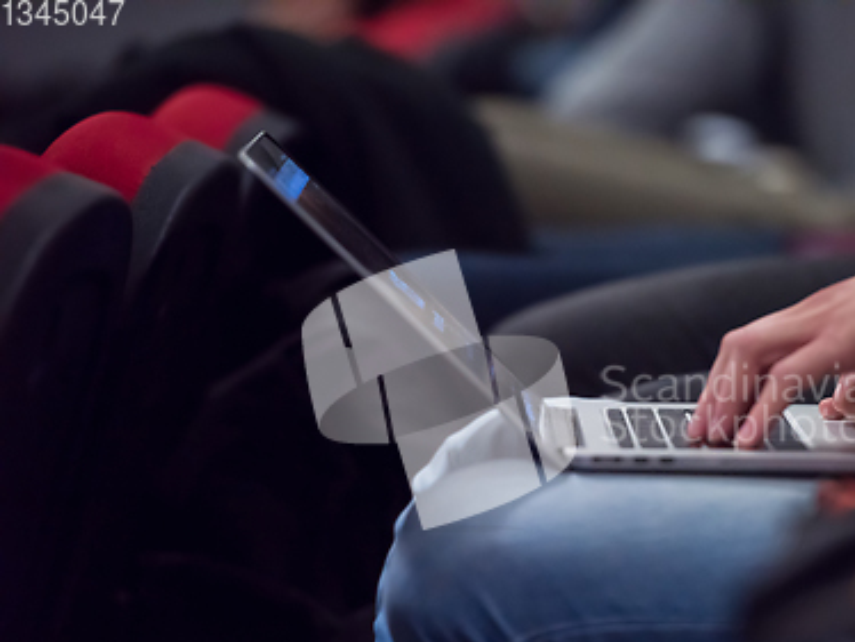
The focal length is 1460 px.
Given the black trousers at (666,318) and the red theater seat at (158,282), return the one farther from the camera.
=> black trousers
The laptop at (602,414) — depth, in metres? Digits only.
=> 0.860
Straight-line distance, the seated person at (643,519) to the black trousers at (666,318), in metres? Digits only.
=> 0.301
